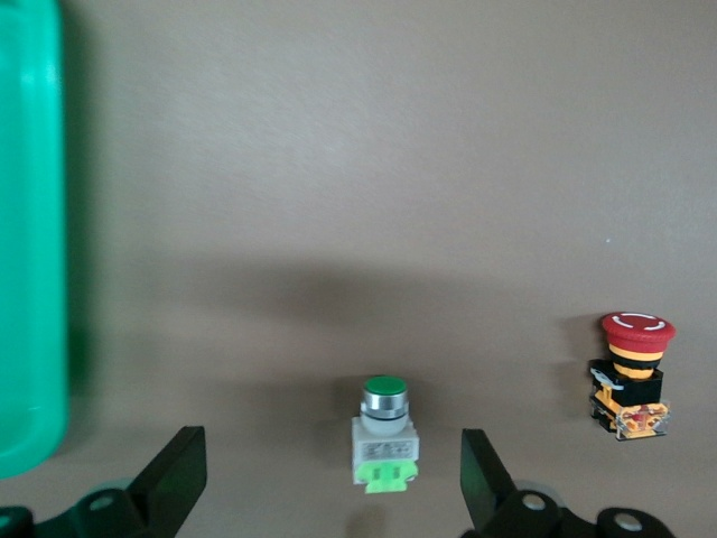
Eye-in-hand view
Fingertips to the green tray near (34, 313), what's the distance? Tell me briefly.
0.167 m away.

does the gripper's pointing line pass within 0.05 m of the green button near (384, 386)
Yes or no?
yes

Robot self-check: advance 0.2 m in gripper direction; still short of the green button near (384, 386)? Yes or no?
no

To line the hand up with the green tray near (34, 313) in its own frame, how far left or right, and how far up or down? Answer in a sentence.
Shift 0.154 m to the left and 0.038 m up.

